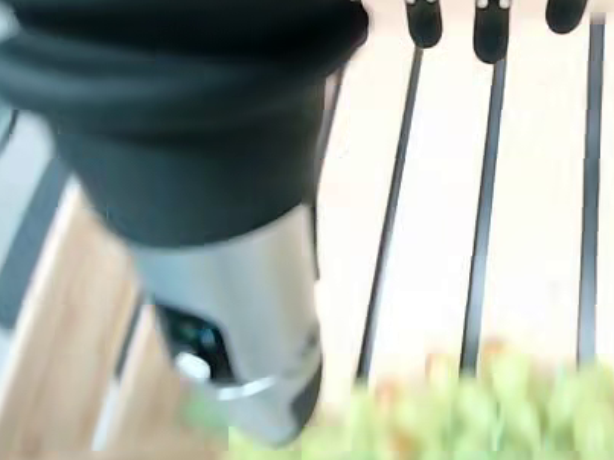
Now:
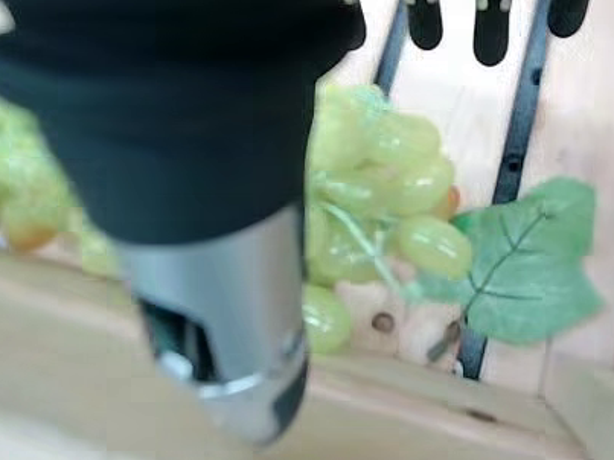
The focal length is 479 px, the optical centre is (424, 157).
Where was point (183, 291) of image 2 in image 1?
on the gripper
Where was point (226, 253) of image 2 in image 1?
on the gripper
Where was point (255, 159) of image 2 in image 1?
on the gripper
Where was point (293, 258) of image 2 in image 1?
on the gripper
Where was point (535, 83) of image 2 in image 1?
out of view
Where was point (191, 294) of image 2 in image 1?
on the gripper
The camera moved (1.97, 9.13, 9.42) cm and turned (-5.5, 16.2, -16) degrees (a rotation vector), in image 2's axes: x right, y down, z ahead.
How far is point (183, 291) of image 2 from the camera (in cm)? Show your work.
Match in image 1: it moves with the camera, so can't triangulate
Depth by eye: about 6.3 cm
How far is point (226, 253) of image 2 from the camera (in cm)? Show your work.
Match in image 1: it moves with the camera, so can't triangulate
Depth by eye: about 6.2 cm
